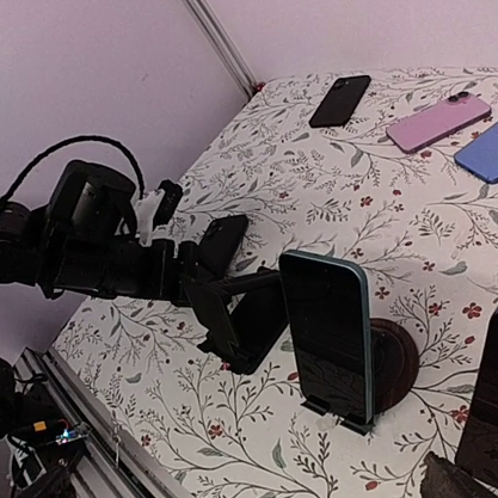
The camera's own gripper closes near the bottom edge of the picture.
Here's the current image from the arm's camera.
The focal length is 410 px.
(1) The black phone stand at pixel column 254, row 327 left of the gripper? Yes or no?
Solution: No.
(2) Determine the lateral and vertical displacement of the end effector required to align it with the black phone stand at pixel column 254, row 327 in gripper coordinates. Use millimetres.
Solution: 12 to the right, then 135 down
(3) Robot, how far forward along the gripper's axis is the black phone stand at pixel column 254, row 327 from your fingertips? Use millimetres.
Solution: 301
